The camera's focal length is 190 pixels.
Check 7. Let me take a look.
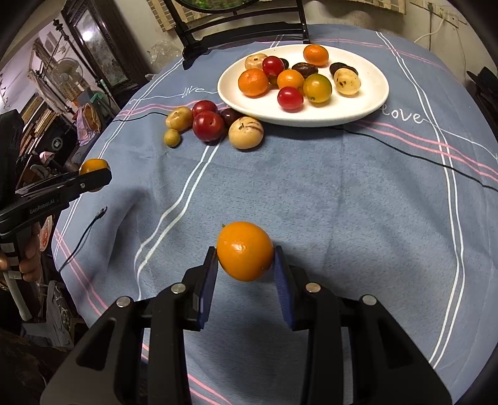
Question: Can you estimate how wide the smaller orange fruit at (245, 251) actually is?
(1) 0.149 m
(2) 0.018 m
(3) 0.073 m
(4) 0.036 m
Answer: (4)

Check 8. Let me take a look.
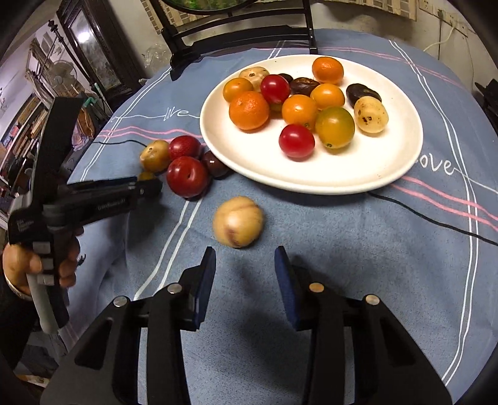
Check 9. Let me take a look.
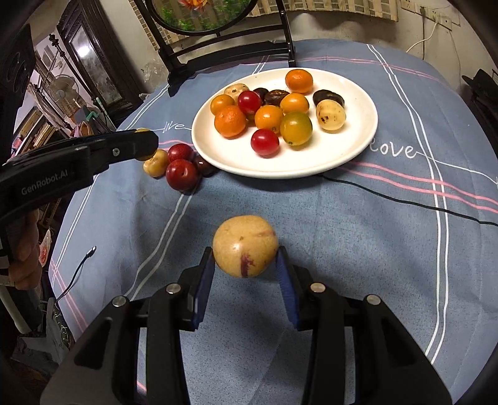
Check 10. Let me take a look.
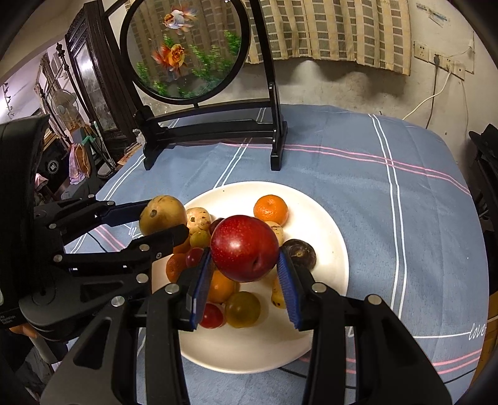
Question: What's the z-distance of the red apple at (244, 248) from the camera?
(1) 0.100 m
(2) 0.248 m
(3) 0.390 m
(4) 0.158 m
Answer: (1)

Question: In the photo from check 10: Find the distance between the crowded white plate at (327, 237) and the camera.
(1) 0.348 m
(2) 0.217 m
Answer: (2)

